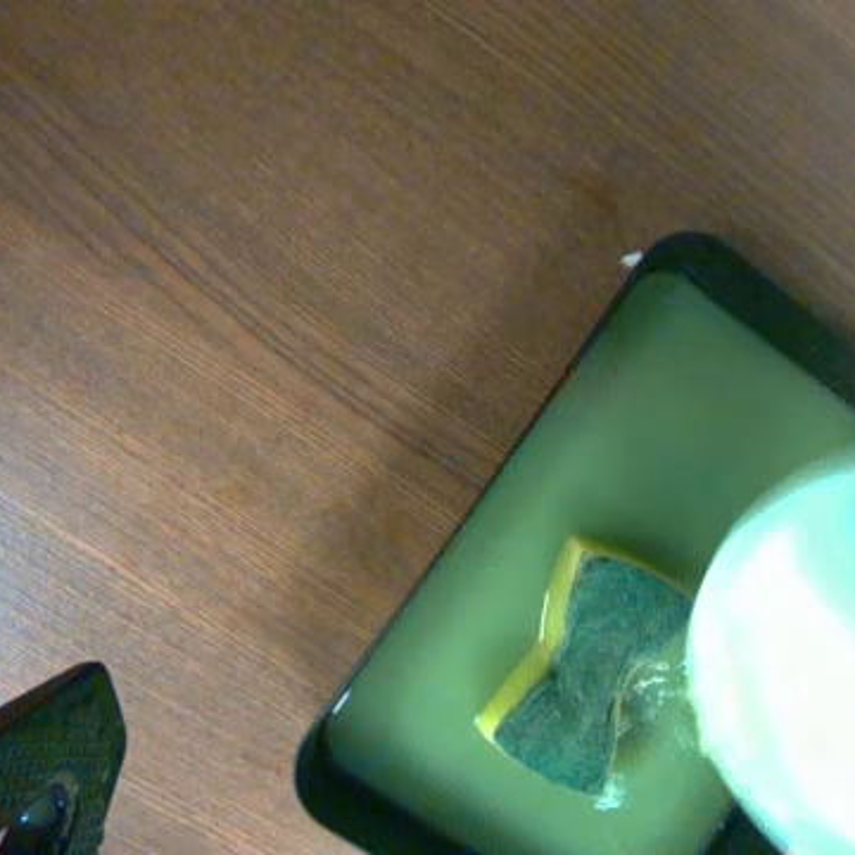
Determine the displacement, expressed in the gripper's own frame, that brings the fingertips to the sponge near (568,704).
right 1.0 inches, down 6.6 inches, forward 6.4 inches

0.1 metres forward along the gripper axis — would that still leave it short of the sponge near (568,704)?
yep

